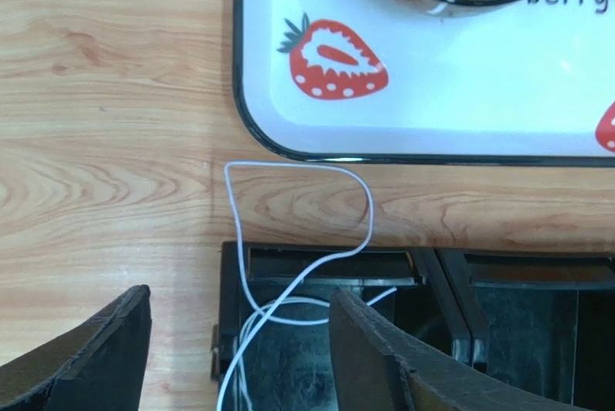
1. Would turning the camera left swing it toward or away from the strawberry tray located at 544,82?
away from
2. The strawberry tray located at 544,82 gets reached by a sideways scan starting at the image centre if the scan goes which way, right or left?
right
